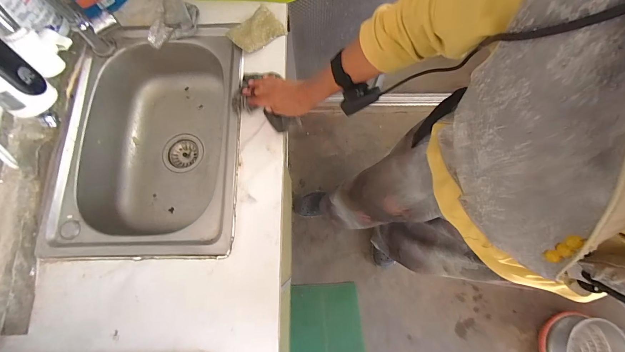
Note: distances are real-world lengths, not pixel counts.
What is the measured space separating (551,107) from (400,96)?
1280 mm

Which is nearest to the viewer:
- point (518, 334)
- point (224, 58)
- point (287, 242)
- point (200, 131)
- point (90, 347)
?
point (90, 347)

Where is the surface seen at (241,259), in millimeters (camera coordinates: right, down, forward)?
(-135, 158, 539)

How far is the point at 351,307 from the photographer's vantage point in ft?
4.036

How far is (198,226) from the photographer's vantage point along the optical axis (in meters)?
0.561

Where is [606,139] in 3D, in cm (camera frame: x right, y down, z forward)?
(18.5, -2.3, 17.8)

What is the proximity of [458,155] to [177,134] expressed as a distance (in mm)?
713

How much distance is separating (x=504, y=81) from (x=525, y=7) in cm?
4.6

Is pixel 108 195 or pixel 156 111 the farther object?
pixel 156 111

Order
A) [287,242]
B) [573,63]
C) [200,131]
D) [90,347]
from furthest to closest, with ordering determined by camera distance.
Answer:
[287,242]
[200,131]
[90,347]
[573,63]

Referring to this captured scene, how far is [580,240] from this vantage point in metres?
0.189

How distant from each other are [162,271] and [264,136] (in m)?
0.326

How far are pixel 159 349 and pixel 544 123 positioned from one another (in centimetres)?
63.0

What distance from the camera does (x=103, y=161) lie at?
733 millimetres

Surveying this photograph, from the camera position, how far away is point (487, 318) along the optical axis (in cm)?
125.1

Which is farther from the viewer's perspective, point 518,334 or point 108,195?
point 518,334

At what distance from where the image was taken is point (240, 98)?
604 mm

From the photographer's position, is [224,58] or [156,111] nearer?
[224,58]

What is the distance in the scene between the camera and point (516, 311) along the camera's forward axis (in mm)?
1261

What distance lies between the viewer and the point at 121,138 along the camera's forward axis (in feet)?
2.539

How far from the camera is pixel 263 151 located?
59.0 cm

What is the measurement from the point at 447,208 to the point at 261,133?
1.254 ft

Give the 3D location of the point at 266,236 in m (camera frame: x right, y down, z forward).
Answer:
(-0.091, 0.120, 0.555)
